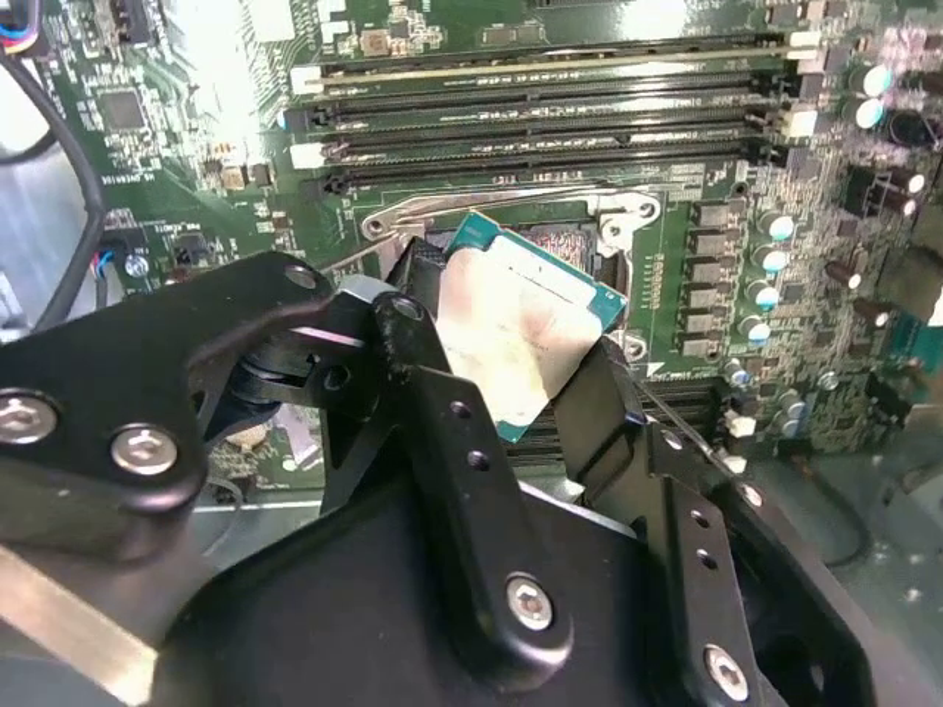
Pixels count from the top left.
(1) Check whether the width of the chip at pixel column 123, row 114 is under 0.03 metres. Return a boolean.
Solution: true
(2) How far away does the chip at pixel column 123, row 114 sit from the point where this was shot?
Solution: about 0.183 metres
